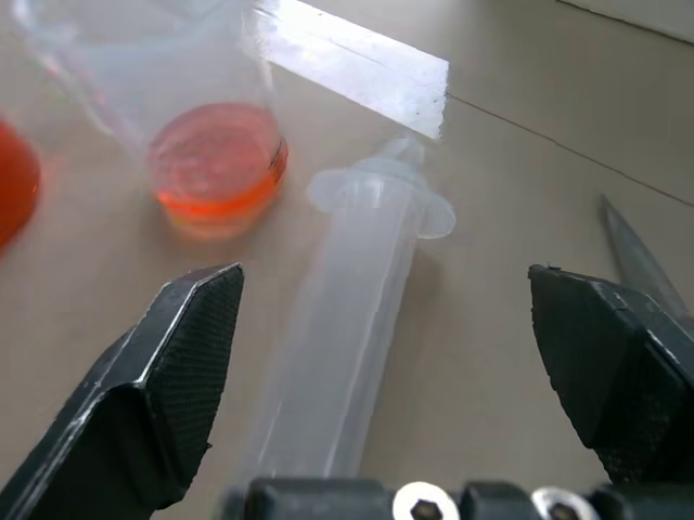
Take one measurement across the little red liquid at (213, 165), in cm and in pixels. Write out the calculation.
Real span ≈ 5.8 cm
Edge pixels: (149, 165), (285, 165)
Span in pixels = 285 − 149 = 136 px
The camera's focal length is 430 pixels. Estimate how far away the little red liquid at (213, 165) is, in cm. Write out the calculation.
Distance from the camera = focal length × real span ÷ span in pixels = 430 × 5.8 ÷ 136 = 18.3 cm
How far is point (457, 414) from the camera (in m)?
0.140
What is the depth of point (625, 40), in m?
0.238
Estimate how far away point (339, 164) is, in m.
0.203
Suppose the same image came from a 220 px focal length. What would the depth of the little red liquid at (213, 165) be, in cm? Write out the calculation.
Distance from the camera = focal length × real span ÷ span in pixels = 220 × 5.8 ÷ 136 = 9.4 cm
